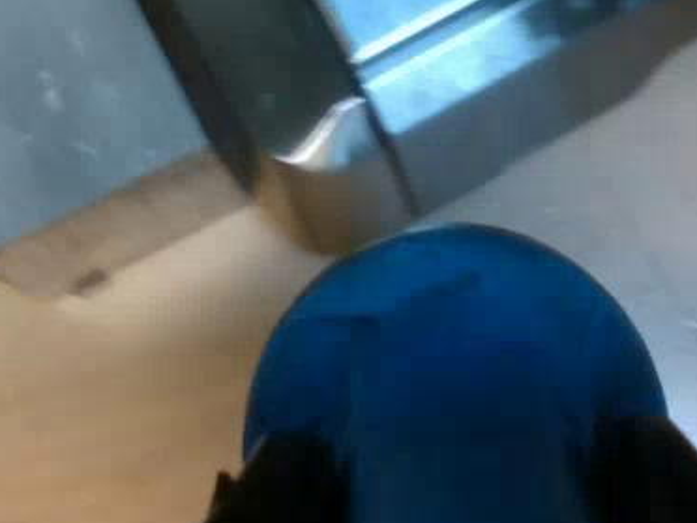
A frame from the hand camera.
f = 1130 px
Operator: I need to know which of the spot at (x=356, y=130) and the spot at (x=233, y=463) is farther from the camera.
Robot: The spot at (x=233, y=463).
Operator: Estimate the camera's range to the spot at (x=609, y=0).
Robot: 8.6 in.
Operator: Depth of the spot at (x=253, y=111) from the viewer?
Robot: 8.7 in.
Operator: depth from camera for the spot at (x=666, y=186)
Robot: 10.5 in.
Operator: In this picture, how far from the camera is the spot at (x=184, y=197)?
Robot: 9.6 in.
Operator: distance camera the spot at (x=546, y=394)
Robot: 4.5 in.
